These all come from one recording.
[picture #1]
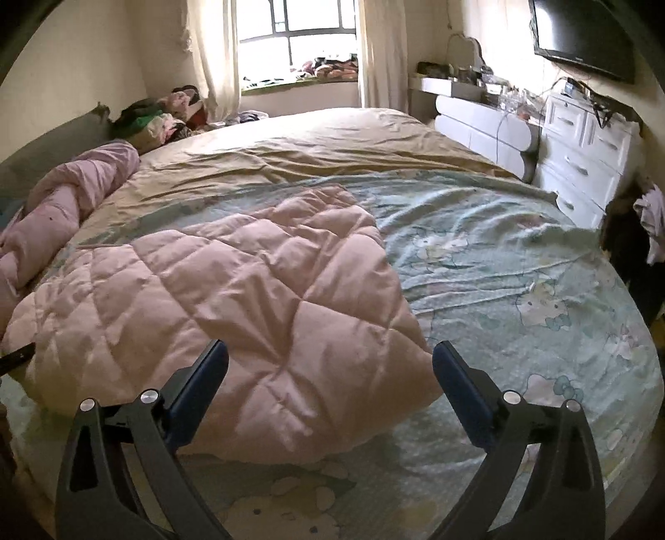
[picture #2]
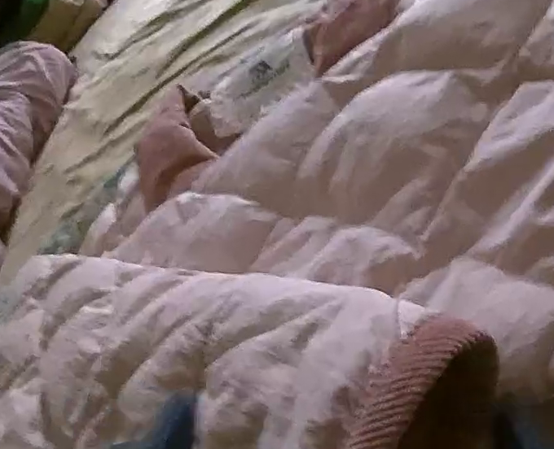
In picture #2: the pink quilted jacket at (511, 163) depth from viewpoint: 152mm
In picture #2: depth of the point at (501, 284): 136mm
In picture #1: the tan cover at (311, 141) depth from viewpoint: 779mm
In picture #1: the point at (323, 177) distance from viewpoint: 510mm
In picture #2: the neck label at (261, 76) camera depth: 361mm
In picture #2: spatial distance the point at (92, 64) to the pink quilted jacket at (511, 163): 1223mm
